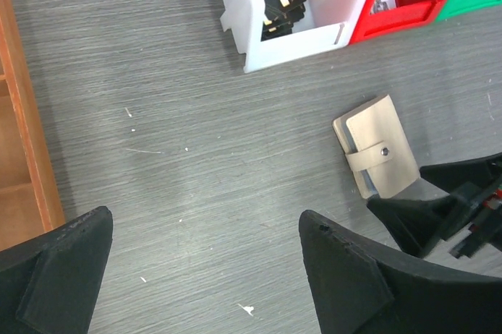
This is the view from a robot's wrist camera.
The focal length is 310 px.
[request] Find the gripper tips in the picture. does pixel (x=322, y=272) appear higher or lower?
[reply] lower
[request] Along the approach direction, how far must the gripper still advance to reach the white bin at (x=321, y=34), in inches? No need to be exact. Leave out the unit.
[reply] 9
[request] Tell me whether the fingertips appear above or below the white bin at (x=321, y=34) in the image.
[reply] below
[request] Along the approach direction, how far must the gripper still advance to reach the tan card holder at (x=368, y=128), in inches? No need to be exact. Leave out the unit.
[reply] 7
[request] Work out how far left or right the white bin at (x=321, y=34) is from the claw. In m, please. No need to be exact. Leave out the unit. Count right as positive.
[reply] +0.11
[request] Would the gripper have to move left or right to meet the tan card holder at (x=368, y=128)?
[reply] right
